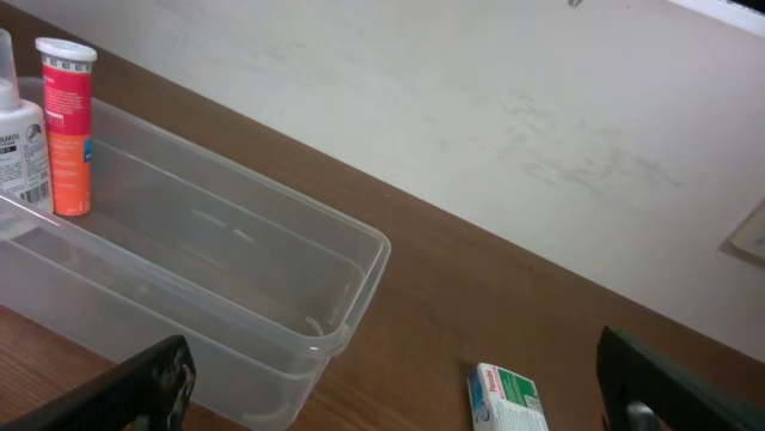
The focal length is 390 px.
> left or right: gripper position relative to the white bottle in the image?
right
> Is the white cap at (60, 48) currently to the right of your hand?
no
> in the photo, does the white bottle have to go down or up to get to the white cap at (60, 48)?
up
